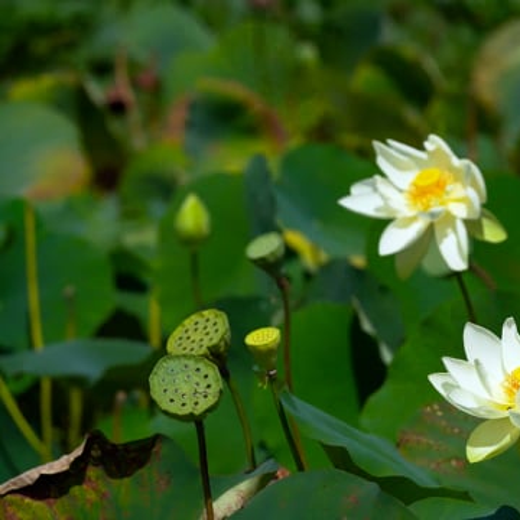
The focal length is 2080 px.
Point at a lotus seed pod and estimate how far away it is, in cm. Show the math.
Position in the image: (185, 386)
Edges: (149, 376), (220, 395)
Span in the image = √((220 - 149)² + (395 - 376)²) = 73 px
Real span ≈ 8.0 cm
Depth = focal length · real span / span in the image = 2080 · 8.0 / 73 = 227.9 cm
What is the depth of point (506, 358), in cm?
231.5
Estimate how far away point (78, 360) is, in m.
3.307
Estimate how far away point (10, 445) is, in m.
3.142
